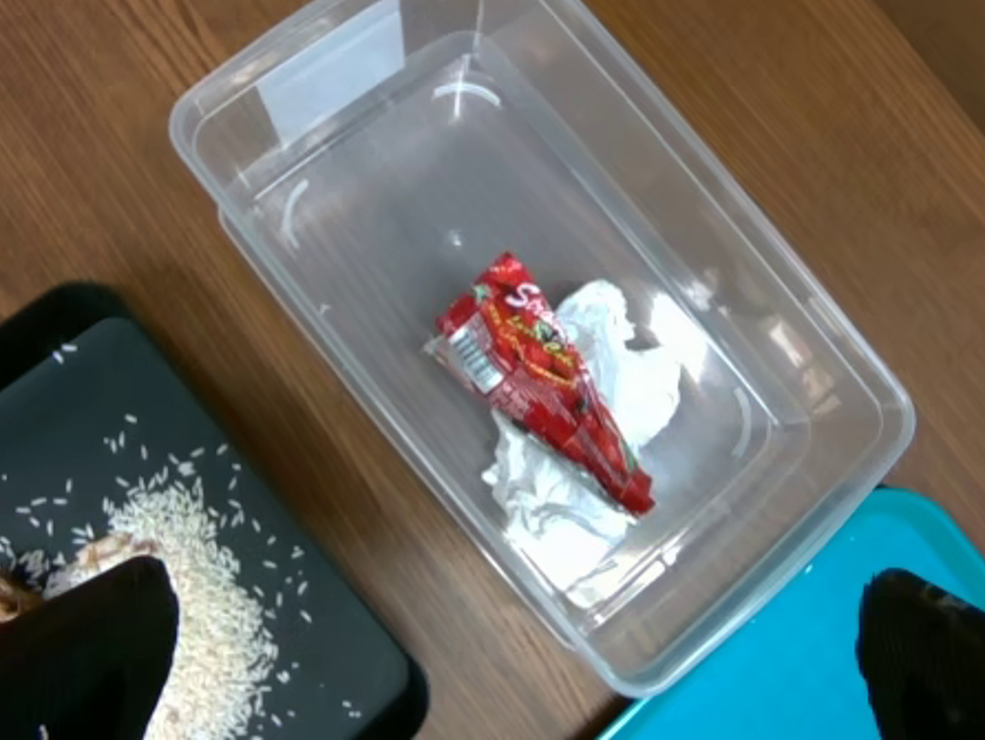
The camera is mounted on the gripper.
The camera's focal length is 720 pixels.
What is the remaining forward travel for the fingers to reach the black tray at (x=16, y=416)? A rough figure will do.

24 cm

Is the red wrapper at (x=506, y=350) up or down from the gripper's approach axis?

Down

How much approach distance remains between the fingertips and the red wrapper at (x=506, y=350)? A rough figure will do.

23 cm

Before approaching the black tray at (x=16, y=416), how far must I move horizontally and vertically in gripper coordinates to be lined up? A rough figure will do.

26 cm to the left and 12 cm down

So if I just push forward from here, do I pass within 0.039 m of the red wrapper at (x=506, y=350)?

No

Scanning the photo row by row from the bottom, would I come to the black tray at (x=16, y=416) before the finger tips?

No

